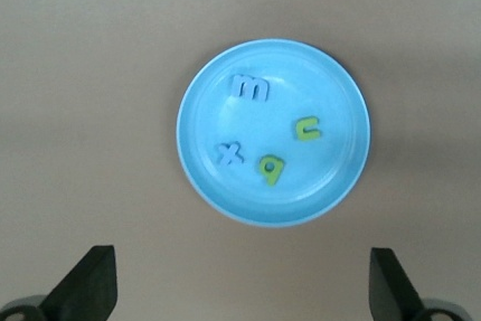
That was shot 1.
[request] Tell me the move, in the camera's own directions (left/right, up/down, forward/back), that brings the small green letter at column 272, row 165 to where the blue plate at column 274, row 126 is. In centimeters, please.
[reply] Right: 0.2 cm, up: 4.2 cm, back: 0.8 cm.
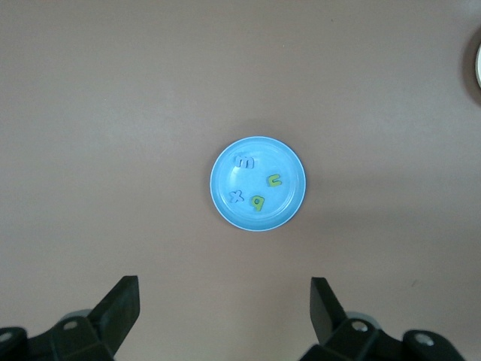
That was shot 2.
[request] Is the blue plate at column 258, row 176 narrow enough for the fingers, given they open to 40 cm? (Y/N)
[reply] Y.
